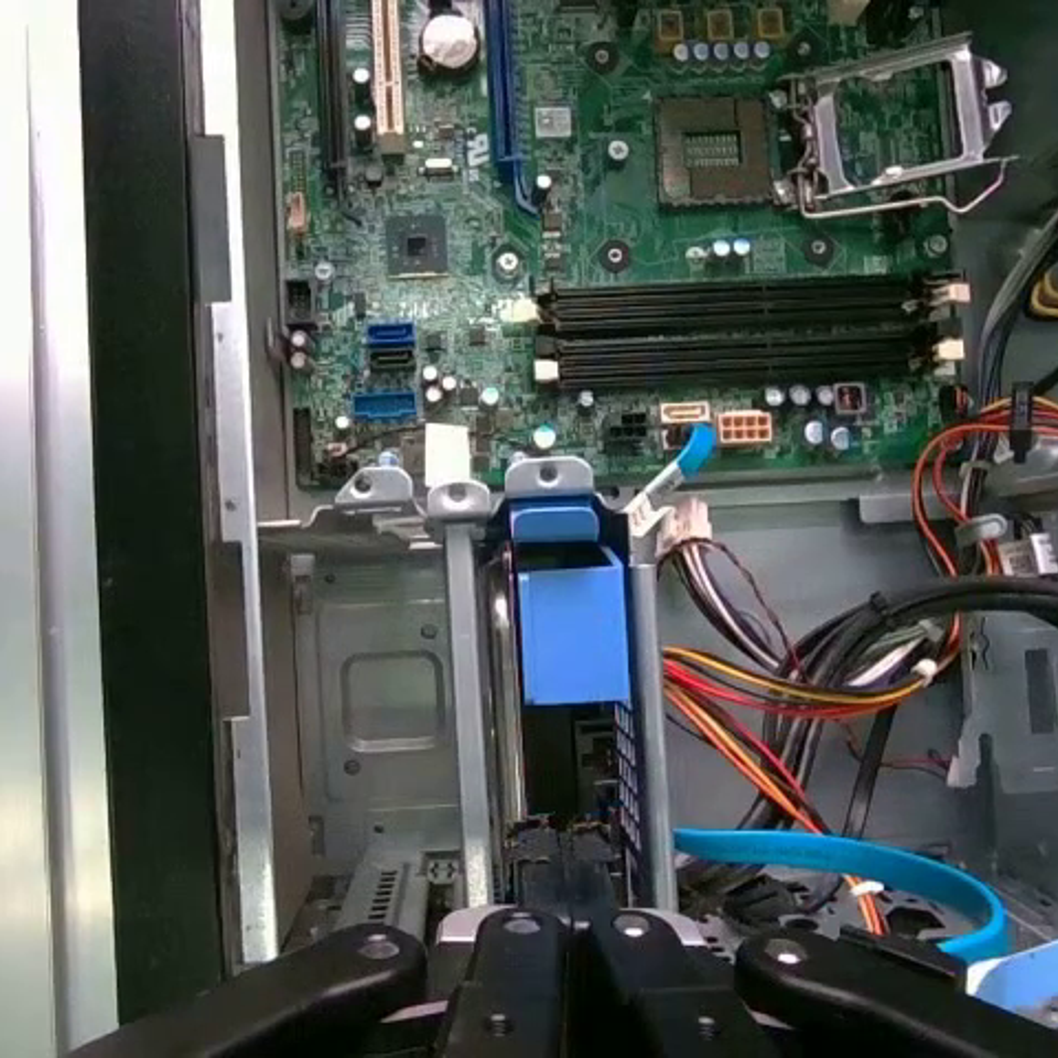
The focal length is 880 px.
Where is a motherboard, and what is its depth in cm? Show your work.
Pixel: (554, 247)
Endpoints: (283, 242), (948, 242)
Size in pixels = 948 − 283 = 665 px
True size ≈ 24.4 cm
Distance from the camera = focal length × true size / size in pixels = 880 × 24.4 / 665 = 32.3 cm
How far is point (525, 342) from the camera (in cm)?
31.5
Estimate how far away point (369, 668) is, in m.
0.324
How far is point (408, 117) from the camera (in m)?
0.318
